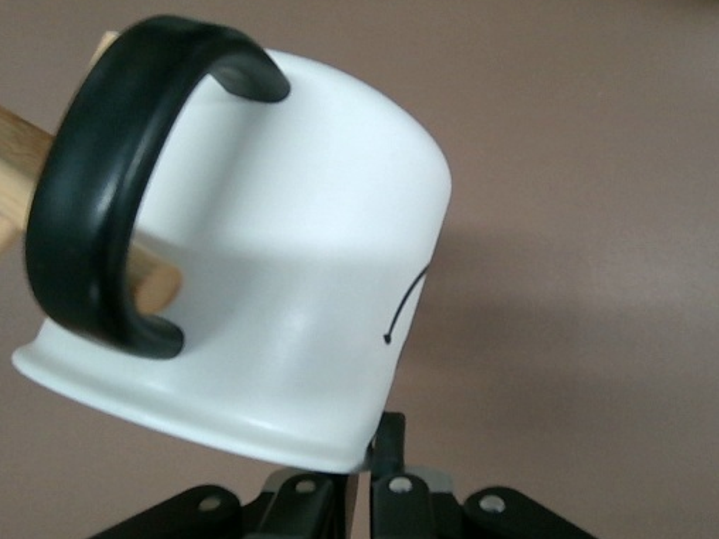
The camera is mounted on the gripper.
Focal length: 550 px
Need to know the nearer one: the surface at (554, 307) or the surface at (45, 328).
the surface at (45, 328)
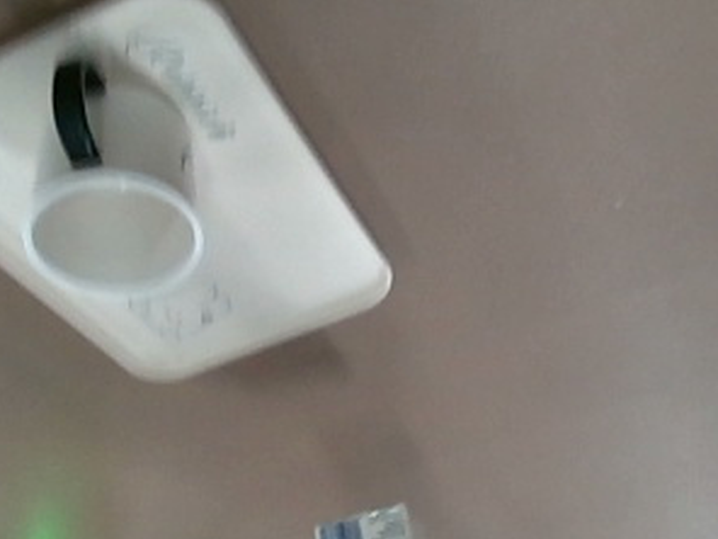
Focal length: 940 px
Need to know the nearer one: the surface at (542, 285) or the surface at (602, 484).
the surface at (542, 285)
